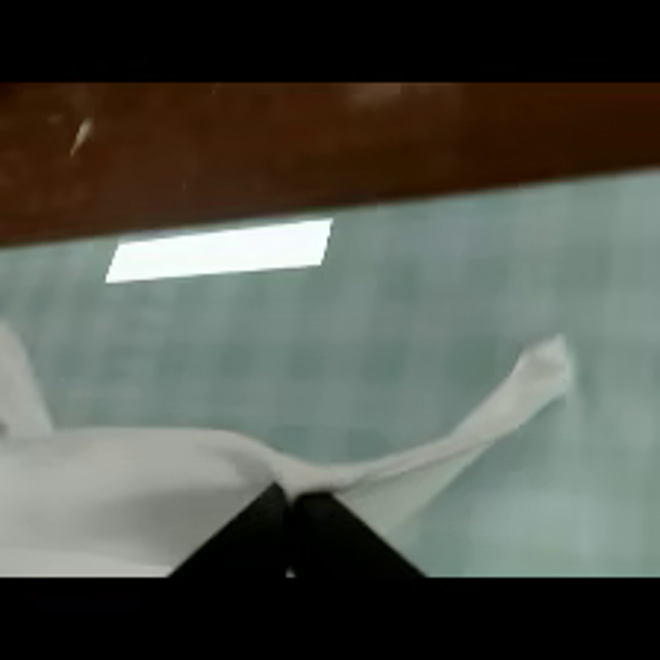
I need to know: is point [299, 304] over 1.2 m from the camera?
No.
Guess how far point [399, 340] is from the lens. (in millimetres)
Approx. 600 mm.
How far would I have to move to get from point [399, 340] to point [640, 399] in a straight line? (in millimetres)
Approx. 196 mm.
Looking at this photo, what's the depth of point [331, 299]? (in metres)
Approx. 0.655 m.
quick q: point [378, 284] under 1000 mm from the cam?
Yes.
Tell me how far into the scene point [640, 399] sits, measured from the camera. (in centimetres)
Approx. 49.8 cm.
